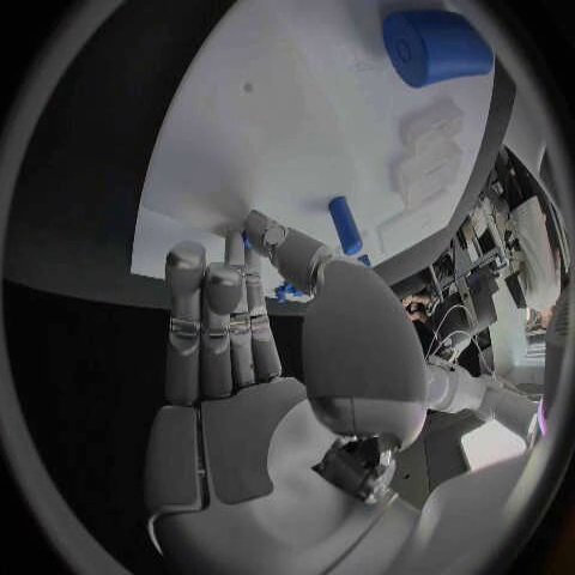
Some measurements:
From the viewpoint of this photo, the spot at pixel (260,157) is 0.09 metres away.
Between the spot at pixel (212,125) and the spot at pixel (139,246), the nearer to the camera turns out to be the spot at pixel (212,125).
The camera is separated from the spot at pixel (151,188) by 0.08 metres.
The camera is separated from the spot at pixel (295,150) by 0.09 metres.
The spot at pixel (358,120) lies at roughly 0.07 metres from the camera.
